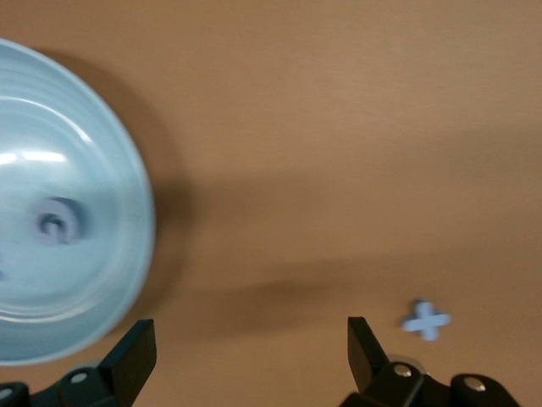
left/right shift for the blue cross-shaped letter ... 5 in to the right
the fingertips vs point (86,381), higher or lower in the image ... higher
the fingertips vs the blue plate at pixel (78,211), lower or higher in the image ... lower
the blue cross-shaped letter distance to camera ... 9 in
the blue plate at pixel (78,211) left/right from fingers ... 5 in to the left
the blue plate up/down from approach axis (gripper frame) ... 2 in up
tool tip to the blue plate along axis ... 2 in
